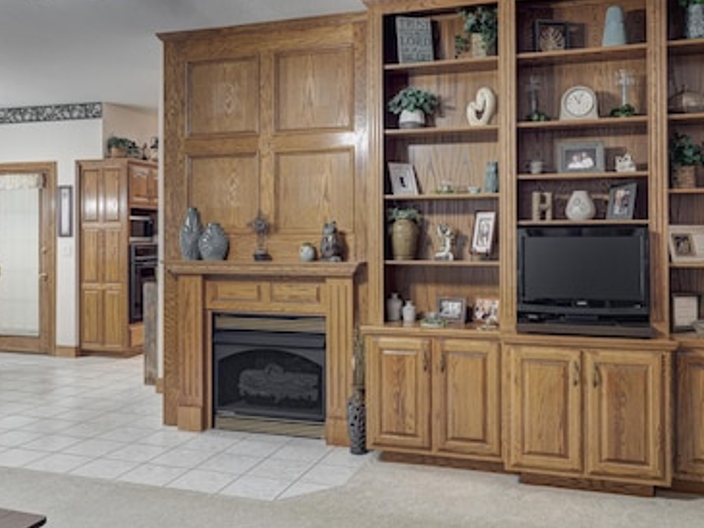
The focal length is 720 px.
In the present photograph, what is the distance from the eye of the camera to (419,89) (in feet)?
14.2

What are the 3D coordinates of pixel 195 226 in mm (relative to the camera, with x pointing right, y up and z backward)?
(-1079, 266, -4925)

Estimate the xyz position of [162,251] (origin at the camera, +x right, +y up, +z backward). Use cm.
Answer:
(-137, 10, -518)

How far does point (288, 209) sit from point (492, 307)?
4.90 ft

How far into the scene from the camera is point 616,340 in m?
3.65

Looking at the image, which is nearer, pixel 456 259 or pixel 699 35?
pixel 699 35

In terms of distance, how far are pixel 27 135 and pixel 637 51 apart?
22.0 feet

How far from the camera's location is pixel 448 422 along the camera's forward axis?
13.4ft

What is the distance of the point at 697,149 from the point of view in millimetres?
3798

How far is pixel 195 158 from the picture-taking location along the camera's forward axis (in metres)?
4.99

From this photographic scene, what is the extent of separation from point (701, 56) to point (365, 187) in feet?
6.79

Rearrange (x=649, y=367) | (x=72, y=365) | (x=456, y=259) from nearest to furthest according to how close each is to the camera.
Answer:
1. (x=649, y=367)
2. (x=456, y=259)
3. (x=72, y=365)

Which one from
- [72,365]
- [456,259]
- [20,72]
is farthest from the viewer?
[72,365]

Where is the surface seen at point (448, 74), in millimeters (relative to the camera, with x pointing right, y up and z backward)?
(599, 1185, -4377)

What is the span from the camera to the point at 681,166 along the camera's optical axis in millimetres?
3795

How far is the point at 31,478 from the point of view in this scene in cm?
397

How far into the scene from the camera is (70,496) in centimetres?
371

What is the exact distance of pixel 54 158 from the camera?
789cm

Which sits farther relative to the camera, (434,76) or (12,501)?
(434,76)

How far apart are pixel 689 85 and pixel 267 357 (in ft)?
10.1

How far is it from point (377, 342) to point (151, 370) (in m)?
3.05

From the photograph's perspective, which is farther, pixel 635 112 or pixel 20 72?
pixel 20 72

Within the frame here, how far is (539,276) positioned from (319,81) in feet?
6.30
